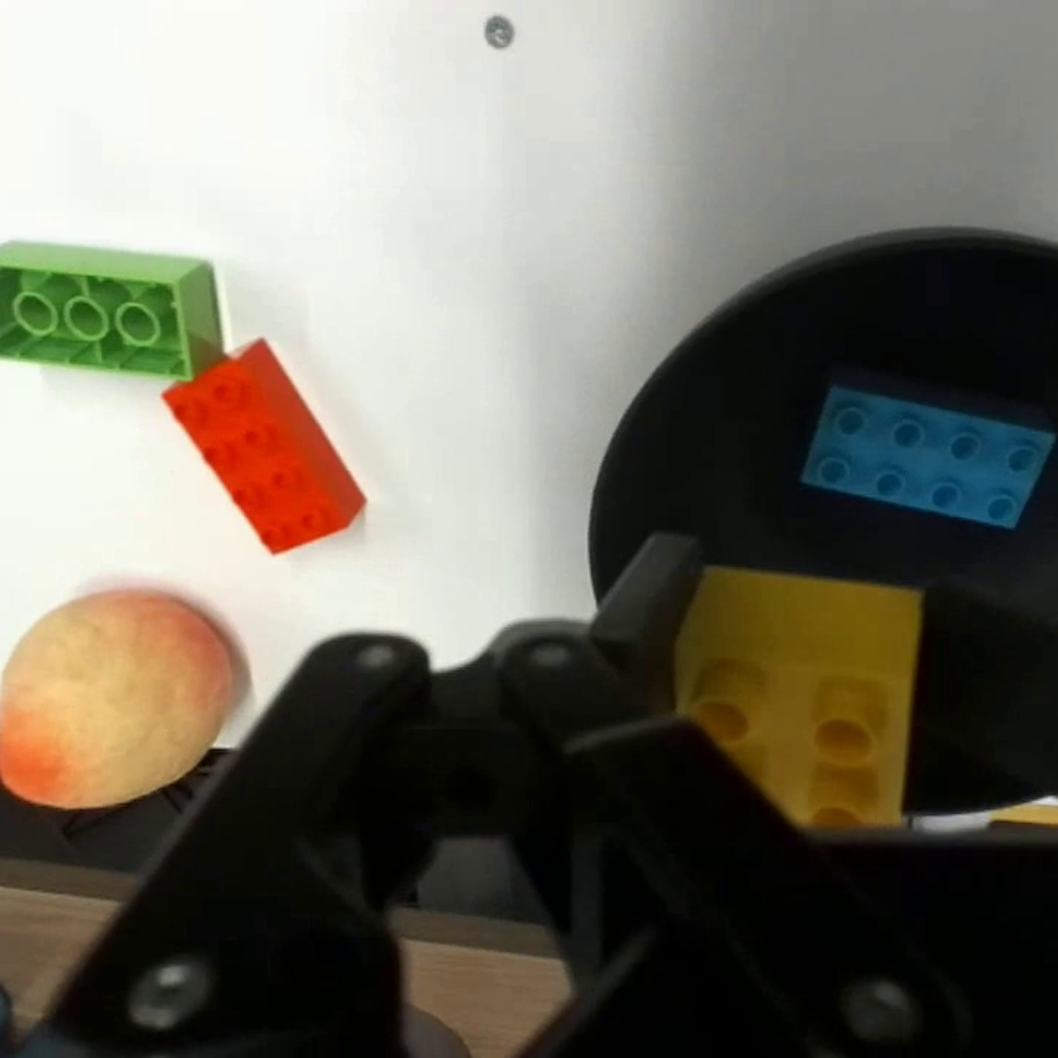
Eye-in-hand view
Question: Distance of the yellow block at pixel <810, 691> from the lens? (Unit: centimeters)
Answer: 14.4 centimeters.

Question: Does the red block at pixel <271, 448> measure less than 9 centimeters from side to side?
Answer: yes

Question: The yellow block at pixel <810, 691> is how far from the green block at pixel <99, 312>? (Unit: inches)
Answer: approx 10.9 inches

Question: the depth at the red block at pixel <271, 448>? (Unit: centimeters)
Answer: The depth is 34.4 centimeters.

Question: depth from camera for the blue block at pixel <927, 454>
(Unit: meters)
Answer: Around 0.296 meters.

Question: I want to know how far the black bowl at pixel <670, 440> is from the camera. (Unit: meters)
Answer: Around 0.304 meters.

